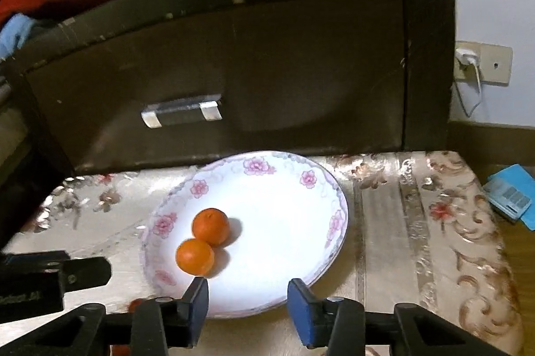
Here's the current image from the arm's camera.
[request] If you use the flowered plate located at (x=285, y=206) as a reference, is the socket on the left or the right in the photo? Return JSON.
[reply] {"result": "right"}
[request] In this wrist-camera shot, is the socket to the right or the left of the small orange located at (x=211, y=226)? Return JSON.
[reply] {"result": "right"}
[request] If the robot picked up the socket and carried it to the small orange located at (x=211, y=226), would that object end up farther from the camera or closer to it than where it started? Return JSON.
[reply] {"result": "closer"}
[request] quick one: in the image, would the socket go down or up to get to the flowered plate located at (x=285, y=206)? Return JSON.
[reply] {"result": "down"}
